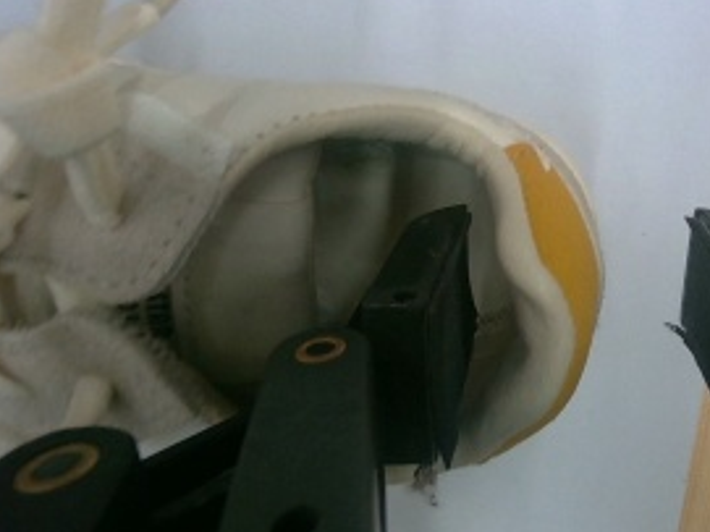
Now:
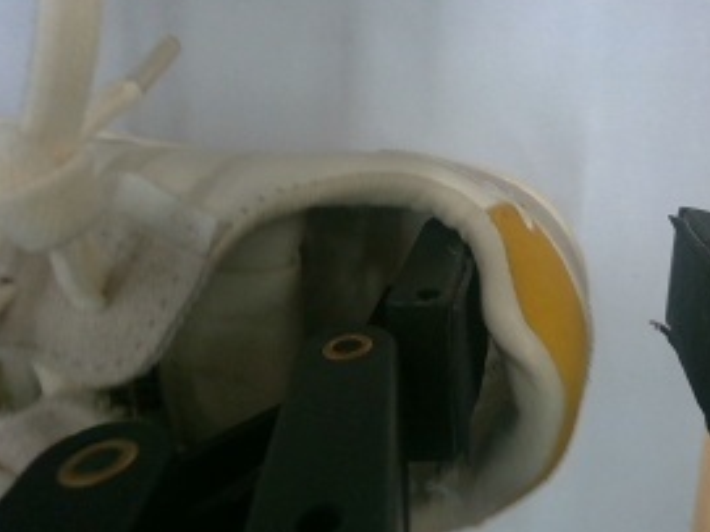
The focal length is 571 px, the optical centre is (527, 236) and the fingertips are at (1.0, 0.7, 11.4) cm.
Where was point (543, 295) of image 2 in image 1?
[558, 237]
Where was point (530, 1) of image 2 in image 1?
out of view
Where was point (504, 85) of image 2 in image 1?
[521, 29]
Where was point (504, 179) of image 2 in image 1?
[521, 124]
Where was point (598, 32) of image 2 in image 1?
out of view
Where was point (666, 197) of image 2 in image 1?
[680, 154]
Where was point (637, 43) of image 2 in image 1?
out of view
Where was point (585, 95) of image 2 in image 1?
[604, 44]
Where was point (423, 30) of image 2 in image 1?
out of view
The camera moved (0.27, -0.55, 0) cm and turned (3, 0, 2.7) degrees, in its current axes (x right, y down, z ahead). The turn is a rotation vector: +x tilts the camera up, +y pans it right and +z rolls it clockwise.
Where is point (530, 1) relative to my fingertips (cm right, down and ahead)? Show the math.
Same point in image 1: out of view, so can't triangulate
Depth: about 13.6 cm
Right of the camera = (x - centre x) * depth / focal length = (530 - 527) * 13.6 / 571 = 0.1 cm
Down from the camera = (y - centre y) * depth / focal length = (1 - 236) * 13.6 / 571 = -5.6 cm
From the fingertips = (right, down, depth) - fingertips = (0.1, -5.6, 13.6) - (1.0, 0.7, 11.4) = (-0.9, -6.3, 2.2) cm
Is that point where the fingertips would close? no
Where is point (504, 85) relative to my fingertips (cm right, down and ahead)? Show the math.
Same point in image 1: (521, 29)
Lens distortion: small
Without the rotation = (521, 29) rotated by (-3, 0, -2.7) degrees = (512, 63)
Disparity in y = 63 - 85 = -22 px
Pixels from centre = 63 - 236 = -173 px
Depth = (focal length * move down - pixels from centre * move ahead) / disparity = (571 * (-0.55) - (-173) * 0) / (-22) = (-314.05 - 0) / (-22) = -314.05 / (-22) = 14.3 cm
Right of the camera = (x - centre x) * depth / focal length = (504 - 527) * 14.3 / 571 = -0.6 cm
Down from the camera = (y - centre y) * depth / focal length = (85 - 236) * 14.3 / 571 = -3.8 cm
From the fingertips = (right, down, depth) - fingertips = (-0.6, -3.8, 14.3) - (1.0, 0.7, 11.4) = (-1.6, -4.5, 2.9) cm
Is that point where the fingertips would close? no
